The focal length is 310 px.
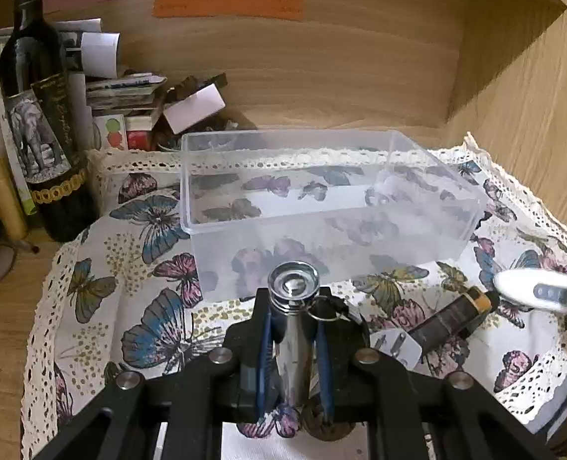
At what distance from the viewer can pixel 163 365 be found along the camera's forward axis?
0.563 ft

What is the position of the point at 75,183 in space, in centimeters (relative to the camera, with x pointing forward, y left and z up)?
(24.2, 20.0, 4.2)

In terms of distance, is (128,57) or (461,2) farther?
(461,2)

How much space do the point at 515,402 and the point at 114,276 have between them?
12.85 inches

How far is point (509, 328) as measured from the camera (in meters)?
0.205

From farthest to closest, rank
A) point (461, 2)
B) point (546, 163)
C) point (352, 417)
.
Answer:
1. point (461, 2)
2. point (546, 163)
3. point (352, 417)

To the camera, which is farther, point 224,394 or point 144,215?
point 144,215

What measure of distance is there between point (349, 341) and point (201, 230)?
114 millimetres

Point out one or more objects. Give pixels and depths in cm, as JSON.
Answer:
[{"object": "steel cylinder", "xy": [292, 337], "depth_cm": 10.3}]

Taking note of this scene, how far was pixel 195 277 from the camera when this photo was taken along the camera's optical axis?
0.776ft

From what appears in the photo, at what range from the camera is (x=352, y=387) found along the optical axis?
70mm

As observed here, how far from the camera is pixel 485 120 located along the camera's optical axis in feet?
1.368

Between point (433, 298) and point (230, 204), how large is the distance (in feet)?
0.718

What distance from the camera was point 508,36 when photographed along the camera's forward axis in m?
0.316

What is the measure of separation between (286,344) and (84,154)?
28.7 centimetres

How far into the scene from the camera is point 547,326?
196 millimetres

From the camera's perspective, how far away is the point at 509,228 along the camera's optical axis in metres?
0.321

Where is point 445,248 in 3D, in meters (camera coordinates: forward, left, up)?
(0.264, -0.155, -0.018)
